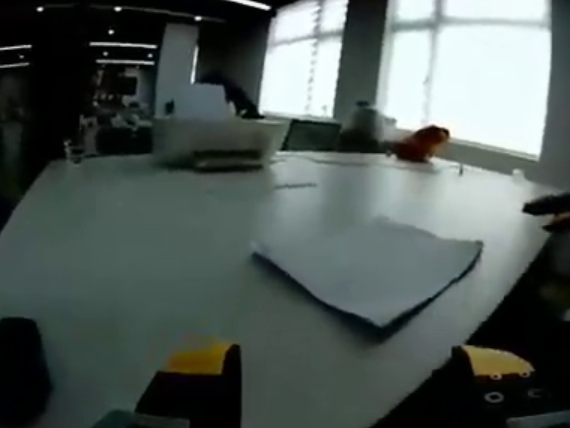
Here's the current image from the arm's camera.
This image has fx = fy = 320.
Estimate the true distance between the white table seen at (132, 262) and the point at (93, 295). Answer in feet.
0.3
Ranking the point at (291, 72) and the white table seen at (132, 262) by distance from the camera, which comes out farther?
point at (291, 72)
Can you tell me which is farther away, the point at (93, 295) or the point at (414, 41)?
point at (414, 41)
Straight-line distance, the point at (501, 138) to the point at (414, 41)? Answer in feet.
4.3
Estimate how far from the lens the point at (264, 412) is. Answer in feet.
0.6
Depth of the point at (501, 138) from the viewer? Answer in feet.
6.7
What's the 3D distance the point at (291, 72) to the point at (146, 45)? Answer in feet.
11.7
Which one is less deep in the scene, the point at (146, 45) or the point at (344, 141)?
point at (344, 141)
